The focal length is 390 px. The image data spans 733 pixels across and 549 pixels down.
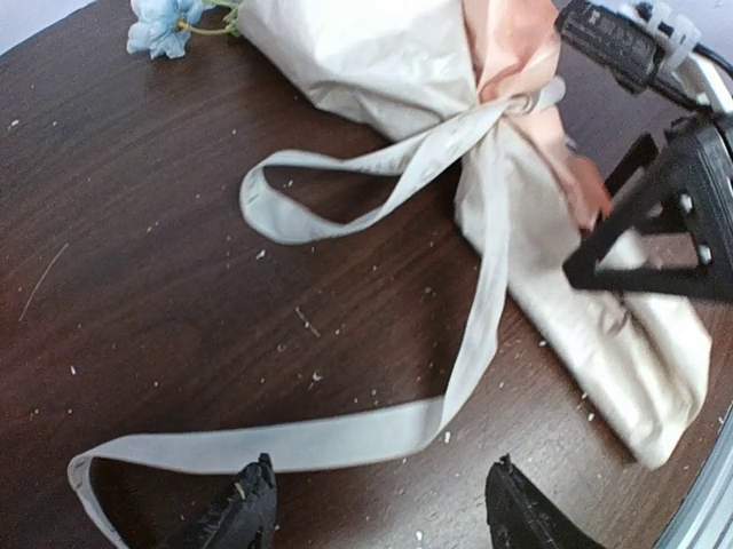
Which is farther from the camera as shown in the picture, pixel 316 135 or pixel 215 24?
pixel 215 24

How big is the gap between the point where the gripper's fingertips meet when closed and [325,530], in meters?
0.085

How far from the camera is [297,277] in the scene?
7.61 inches

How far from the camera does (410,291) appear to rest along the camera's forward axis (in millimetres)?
200

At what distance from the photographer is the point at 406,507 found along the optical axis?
6.25 inches

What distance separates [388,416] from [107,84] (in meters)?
0.323

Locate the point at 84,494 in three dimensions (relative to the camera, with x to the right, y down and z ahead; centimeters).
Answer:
(-14.5, 10.3, 13.2)

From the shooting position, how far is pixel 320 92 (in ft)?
0.697

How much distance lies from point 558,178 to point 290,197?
0.475 feet

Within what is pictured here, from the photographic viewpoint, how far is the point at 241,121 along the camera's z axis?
22.7cm

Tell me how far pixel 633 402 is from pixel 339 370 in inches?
6.46

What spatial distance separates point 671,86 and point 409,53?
13.4cm

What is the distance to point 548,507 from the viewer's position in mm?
65

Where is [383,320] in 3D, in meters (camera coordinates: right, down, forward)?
(0.003, 0.018, 0.191)

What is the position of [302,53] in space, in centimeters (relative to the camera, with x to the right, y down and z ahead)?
(-4.2, -13.0, 18.6)

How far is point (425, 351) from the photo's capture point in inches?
7.42

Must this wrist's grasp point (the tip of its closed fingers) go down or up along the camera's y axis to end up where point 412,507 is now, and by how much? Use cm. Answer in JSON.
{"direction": "down", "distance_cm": 5.1}

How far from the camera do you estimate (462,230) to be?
217 mm

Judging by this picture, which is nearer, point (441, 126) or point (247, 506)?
point (247, 506)

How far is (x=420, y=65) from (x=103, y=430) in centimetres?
24.8

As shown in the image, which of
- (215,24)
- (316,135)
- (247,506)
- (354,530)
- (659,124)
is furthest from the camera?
(659,124)

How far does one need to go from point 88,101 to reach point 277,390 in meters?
0.270

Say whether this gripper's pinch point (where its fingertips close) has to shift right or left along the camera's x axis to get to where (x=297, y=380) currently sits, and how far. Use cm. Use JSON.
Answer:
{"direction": "left", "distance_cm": 3.8}

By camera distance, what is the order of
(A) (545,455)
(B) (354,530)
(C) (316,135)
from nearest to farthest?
(B) (354,530) < (A) (545,455) < (C) (316,135)

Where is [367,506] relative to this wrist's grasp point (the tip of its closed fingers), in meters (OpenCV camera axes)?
(-0.006, 0.049, 0.063)

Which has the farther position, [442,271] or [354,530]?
[442,271]

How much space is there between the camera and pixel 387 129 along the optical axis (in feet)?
0.721
